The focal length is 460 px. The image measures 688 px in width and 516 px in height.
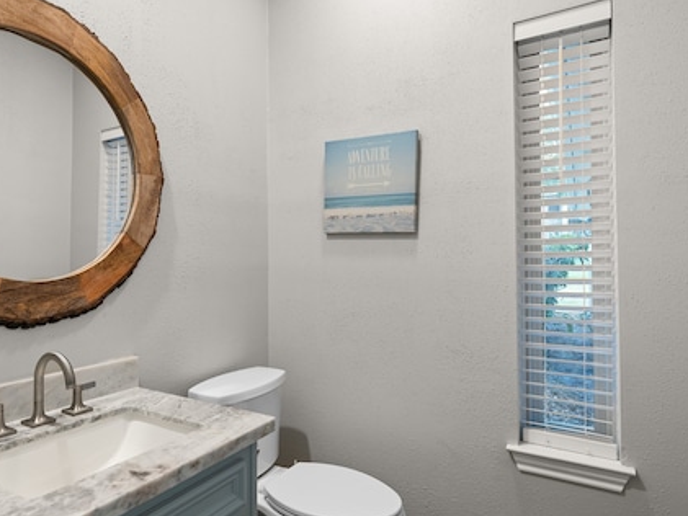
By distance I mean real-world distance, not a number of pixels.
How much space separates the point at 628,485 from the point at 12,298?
1.92m

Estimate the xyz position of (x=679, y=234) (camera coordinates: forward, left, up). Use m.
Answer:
(1.53, -1.00, 0.07)

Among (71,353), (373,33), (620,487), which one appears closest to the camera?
(71,353)

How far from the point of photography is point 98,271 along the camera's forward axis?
4.40 feet

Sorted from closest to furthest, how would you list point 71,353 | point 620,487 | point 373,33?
point 71,353, point 620,487, point 373,33

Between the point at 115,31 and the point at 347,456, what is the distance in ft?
6.11

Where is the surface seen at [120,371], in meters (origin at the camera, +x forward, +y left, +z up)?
(1.41, 0.72, -0.36)

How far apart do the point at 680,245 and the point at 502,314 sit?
550mm

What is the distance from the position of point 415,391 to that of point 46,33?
68.6 inches

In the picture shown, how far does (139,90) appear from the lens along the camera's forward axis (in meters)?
1.53

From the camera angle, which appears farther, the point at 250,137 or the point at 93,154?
the point at 250,137

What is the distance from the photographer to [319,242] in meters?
2.05

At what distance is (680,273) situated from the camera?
5.01 feet

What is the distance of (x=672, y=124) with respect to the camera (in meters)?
1.54

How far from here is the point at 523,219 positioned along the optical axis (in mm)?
1770

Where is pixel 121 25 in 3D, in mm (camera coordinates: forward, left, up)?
(1455, 746, 778)

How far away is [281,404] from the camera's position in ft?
6.93

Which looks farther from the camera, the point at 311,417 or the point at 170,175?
the point at 311,417

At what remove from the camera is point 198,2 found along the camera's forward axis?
5.80ft

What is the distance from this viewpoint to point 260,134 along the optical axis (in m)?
2.13

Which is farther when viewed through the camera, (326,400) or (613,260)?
(326,400)

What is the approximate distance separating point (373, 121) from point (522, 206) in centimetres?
67

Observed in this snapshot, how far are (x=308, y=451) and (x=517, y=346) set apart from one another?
103 cm
